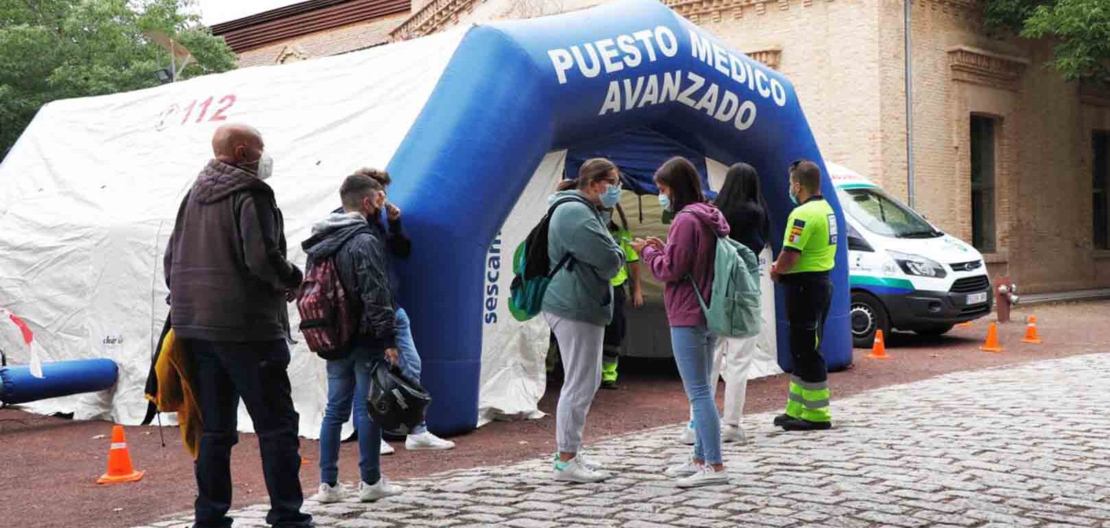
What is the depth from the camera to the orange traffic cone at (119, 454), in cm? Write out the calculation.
Opposite edges: (119, 425), (119, 483)
True span parallel to the image plane ~ 34.3 cm
Span in the image = 483 - 425 = 58 px
Focal length ~ 1240 px
Distance = focal length * true span / span in the image = 1240 * 34.3 / 58 = 733.3 cm
